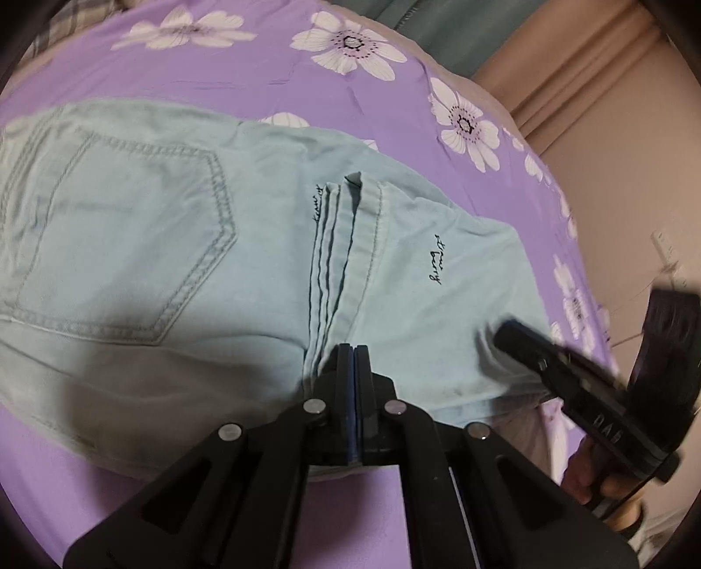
Question: Which is nearest the camera out of point (386, 83) and point (257, 76)?
Answer: Point (257, 76).

Question: Report the depth value at point (523, 192). In cm, please.
Answer: 50.8 centimetres.

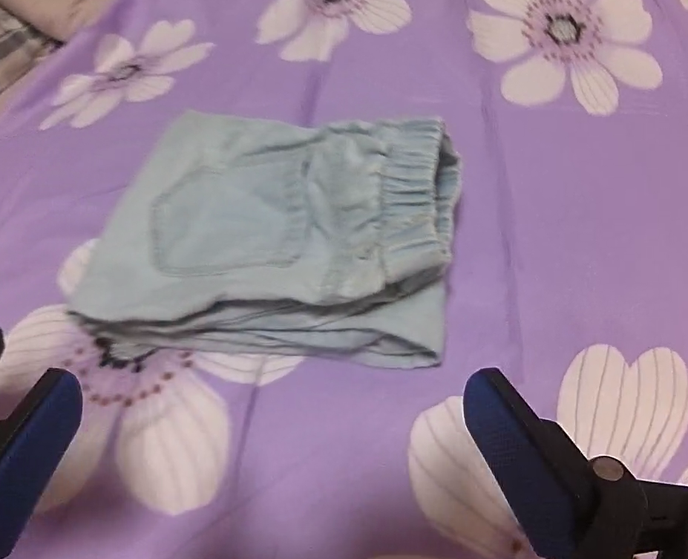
Question: Which is nearest the camera out of point (228, 60) and point (152, 350)?
Answer: Point (152, 350).

Question: Report the depth value at point (455, 82). In cm, please.
Answer: 41.3 centimetres.

